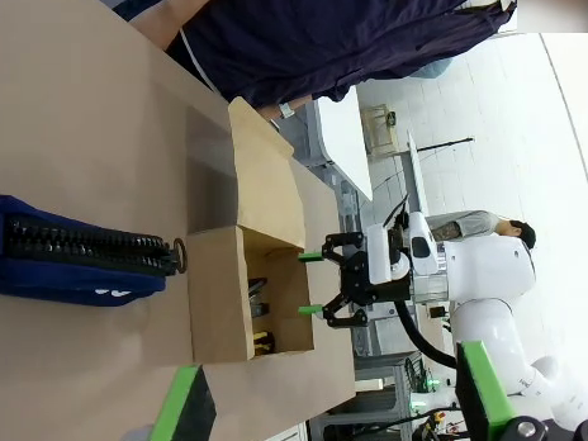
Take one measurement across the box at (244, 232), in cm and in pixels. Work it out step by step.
Real size: about 40.5 cm
Edge pixels: (234, 100), (254, 356)
Apparent size = sqrt((254 - 234)^2 + (356 - 100)^2) = 257 px
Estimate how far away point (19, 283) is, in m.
0.301
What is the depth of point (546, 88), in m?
4.203
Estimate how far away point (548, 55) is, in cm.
424.3
